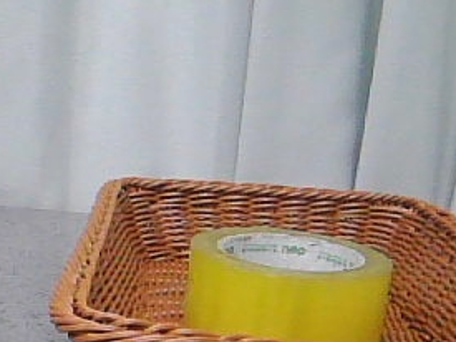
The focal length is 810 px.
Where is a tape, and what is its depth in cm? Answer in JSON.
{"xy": [276, 283], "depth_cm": 40.0}
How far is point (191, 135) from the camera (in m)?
0.77
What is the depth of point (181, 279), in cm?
57.4
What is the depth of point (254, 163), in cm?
77.6
